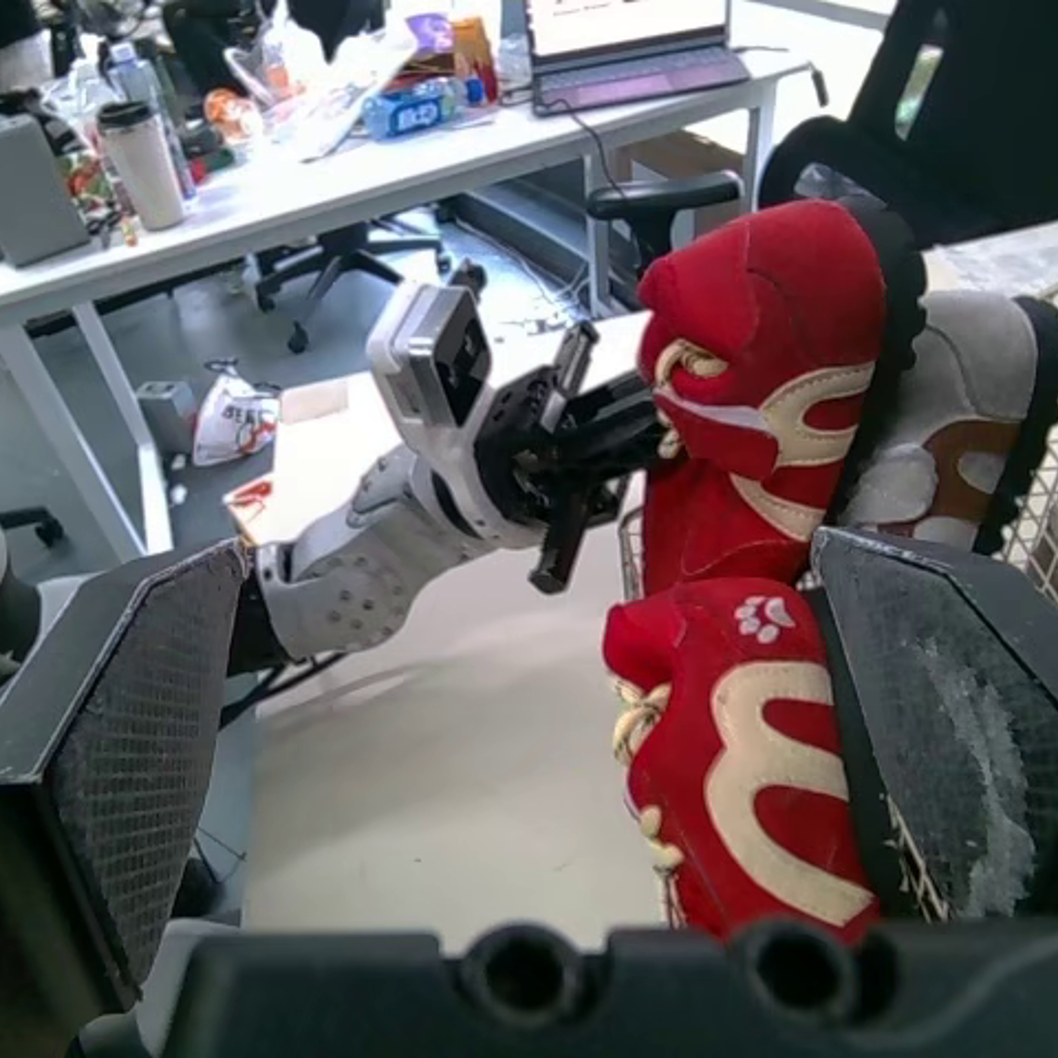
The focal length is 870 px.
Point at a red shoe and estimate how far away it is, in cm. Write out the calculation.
Pixel: (726, 732)
Opposite edges: (629, 792), (838, 748)
Size in the image = √((838 - 629)² + (792 - 748)²) = 214 px
Physical size ≈ 5.8 cm
Depth = focal length · physical size / size in the image = 870 · 5.8 / 214 = 23.6 cm
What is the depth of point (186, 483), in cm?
206.3
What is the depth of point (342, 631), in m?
0.41
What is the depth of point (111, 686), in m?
0.07
